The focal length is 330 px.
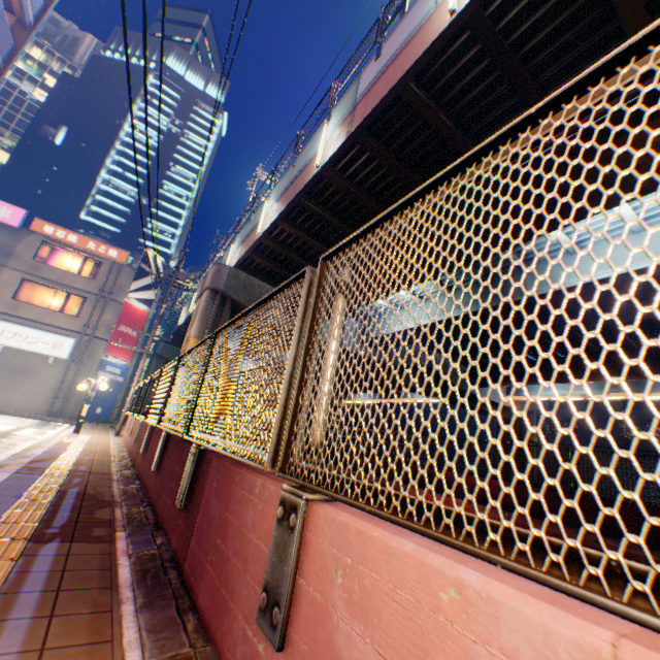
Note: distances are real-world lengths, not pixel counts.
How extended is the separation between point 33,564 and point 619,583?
3791 mm

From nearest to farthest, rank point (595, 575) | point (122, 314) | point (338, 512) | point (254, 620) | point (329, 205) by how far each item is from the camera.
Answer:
point (595, 575) → point (338, 512) → point (254, 620) → point (329, 205) → point (122, 314)

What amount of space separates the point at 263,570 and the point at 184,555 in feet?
5.37

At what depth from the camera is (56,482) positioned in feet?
17.2

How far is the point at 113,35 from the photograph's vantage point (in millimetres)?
56250

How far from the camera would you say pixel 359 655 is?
1.11 metres

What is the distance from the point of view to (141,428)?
9273 mm

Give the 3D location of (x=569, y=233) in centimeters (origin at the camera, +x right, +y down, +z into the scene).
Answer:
(828, -333, 1140)

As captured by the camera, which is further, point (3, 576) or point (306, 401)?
point (3, 576)

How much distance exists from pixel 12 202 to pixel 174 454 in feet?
198

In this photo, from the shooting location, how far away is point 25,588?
2.28 meters

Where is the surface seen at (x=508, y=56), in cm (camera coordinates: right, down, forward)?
(364, -558, 672)

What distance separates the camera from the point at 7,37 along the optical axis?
48.7 feet

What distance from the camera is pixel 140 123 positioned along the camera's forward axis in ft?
184

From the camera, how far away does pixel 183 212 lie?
187 ft

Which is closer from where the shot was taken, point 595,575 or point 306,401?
point 595,575

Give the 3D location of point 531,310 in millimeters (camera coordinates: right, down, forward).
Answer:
(8405, -795, 13758)

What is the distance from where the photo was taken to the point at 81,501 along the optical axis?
4469 millimetres

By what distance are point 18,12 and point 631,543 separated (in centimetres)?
3112

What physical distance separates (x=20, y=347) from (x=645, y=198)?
31732 millimetres

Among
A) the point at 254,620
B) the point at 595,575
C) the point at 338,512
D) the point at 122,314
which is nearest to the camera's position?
the point at 595,575

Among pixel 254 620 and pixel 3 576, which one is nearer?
pixel 254 620

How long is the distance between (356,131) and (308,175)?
2646 mm
